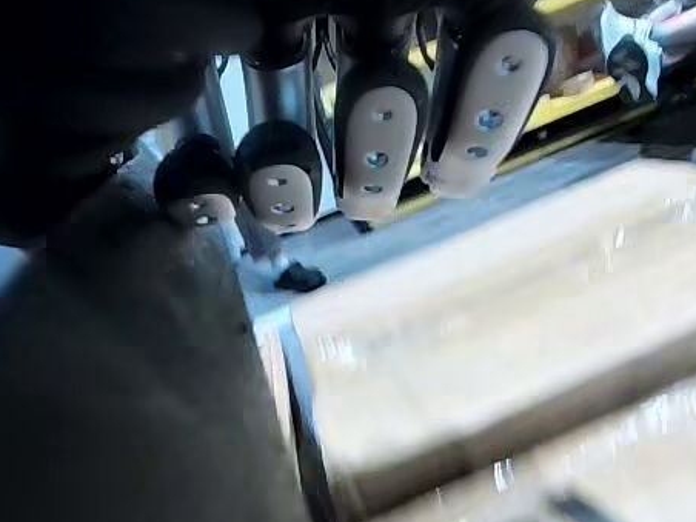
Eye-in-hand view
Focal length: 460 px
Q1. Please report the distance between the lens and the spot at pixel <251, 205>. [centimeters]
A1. Looks like 9.4 cm.

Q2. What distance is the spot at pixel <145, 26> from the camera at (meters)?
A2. It's roughly 0.055 m from the lens.

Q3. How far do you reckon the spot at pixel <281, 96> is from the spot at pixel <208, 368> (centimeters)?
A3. Around 5.3 cm.

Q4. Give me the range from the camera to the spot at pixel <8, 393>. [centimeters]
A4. Roughly 6.4 cm.

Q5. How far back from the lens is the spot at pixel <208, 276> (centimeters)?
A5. I'd say 9.6 cm.

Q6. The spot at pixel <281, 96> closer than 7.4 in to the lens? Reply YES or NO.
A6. YES

